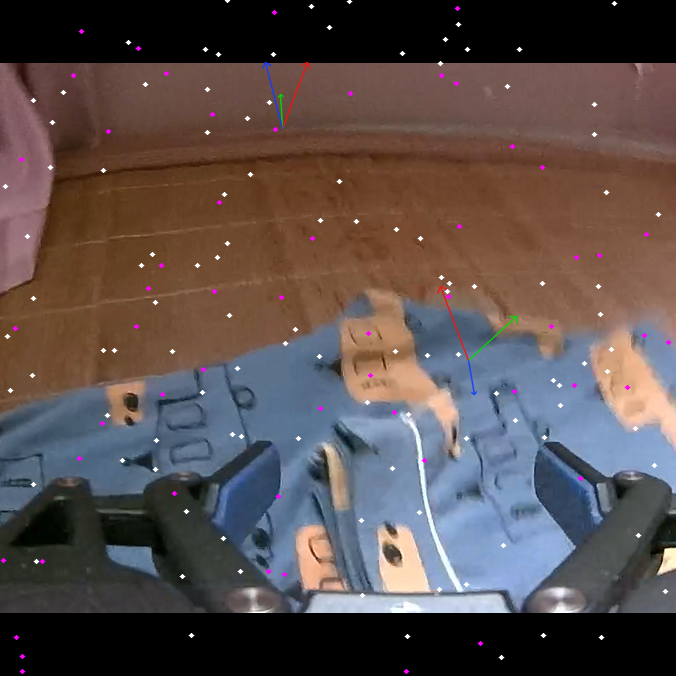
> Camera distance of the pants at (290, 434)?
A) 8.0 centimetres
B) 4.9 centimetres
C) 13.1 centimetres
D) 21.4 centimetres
D) 21.4 centimetres
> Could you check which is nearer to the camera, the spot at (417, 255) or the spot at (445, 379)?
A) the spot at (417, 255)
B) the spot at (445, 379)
B) the spot at (445, 379)
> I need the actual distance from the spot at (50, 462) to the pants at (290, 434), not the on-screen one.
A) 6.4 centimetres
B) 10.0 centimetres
B) 10.0 centimetres
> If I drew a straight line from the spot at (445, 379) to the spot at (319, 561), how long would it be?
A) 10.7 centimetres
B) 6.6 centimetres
A) 10.7 centimetres
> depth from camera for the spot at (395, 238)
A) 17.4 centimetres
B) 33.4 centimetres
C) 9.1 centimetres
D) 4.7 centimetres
B) 33.4 centimetres
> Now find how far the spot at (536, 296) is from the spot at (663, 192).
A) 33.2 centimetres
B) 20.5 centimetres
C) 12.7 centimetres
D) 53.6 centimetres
A) 33.2 centimetres
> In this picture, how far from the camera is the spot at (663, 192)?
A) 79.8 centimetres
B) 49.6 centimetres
B) 49.6 centimetres
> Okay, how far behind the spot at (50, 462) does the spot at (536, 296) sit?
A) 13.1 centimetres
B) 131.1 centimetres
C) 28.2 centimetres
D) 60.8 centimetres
A) 13.1 centimetres
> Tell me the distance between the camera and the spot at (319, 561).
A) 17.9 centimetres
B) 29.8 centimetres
A) 17.9 centimetres
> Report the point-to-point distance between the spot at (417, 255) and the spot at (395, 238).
2.0 centimetres.
